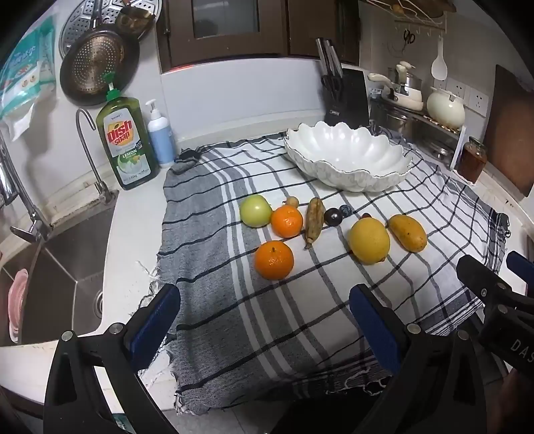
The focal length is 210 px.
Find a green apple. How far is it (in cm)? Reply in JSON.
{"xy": [254, 210], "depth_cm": 28.6}
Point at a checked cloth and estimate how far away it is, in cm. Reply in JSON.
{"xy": [245, 336], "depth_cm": 19.7}
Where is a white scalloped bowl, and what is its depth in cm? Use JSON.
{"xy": [351, 160], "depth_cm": 45.1}
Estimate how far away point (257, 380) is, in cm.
16.2
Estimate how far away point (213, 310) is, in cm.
21.9
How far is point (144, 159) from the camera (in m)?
0.41
